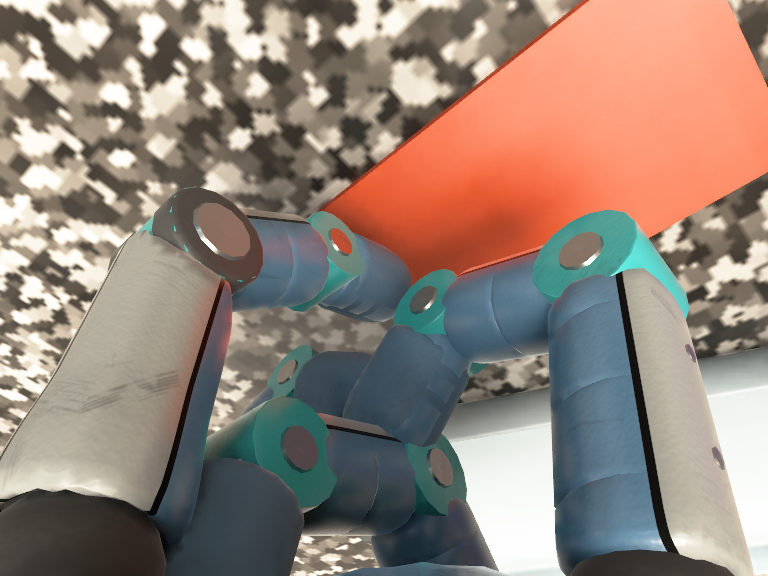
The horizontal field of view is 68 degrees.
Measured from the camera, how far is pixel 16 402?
17.3 centimetres

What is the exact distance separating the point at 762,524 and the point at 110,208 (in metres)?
0.221

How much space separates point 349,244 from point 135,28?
5.6 cm

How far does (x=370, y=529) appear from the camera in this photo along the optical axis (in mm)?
77

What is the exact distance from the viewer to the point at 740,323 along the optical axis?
5.48 inches

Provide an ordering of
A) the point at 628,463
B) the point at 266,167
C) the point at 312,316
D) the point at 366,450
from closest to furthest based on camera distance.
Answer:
the point at 628,463 → the point at 366,450 → the point at 266,167 → the point at 312,316

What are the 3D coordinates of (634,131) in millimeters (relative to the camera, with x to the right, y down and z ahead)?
(48, -30, 107)

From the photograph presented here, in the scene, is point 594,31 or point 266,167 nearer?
point 594,31

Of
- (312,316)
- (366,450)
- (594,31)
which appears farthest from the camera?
(312,316)

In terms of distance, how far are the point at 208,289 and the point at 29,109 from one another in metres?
0.078

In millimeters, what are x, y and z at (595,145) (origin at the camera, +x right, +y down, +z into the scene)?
(41, -28, 109)

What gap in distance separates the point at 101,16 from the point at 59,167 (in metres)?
0.036

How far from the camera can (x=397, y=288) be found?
109 millimetres

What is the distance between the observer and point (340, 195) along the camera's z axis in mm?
119

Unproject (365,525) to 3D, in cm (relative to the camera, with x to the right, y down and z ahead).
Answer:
(-0.2, 3.2, 7.5)

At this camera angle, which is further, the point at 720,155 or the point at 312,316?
the point at 312,316

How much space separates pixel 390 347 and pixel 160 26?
0.072m

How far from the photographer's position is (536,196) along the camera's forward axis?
0.383ft

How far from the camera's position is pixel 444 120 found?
0.353 feet

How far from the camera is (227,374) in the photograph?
160 millimetres

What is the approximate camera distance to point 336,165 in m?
0.118

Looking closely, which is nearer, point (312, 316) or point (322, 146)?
point (322, 146)

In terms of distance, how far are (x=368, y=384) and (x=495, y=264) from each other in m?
0.027
